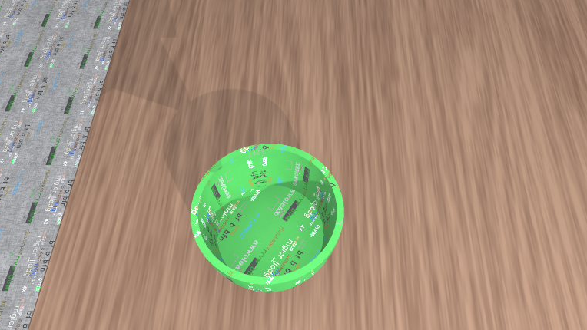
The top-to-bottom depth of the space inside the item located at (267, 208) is 47 millimeters.
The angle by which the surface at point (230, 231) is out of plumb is 90 degrees.
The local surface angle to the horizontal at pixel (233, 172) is 85 degrees.
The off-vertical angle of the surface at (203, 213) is 4 degrees.
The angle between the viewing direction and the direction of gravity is 29 degrees.
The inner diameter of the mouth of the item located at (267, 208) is 92 millimeters.
